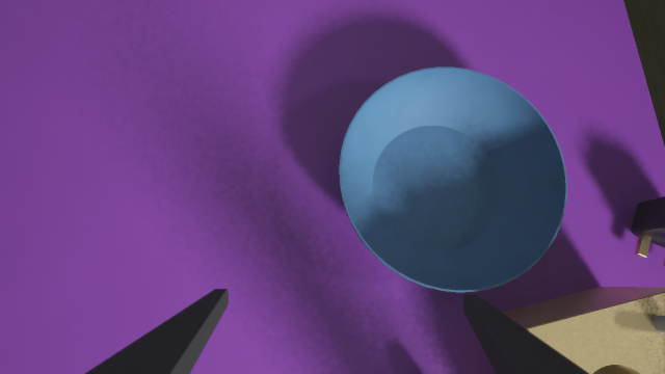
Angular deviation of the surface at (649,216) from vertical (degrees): 0
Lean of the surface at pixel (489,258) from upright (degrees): 43
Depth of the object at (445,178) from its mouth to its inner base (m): 0.040
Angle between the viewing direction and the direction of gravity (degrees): 13
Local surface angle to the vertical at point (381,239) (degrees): 46
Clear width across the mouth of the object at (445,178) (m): 0.149
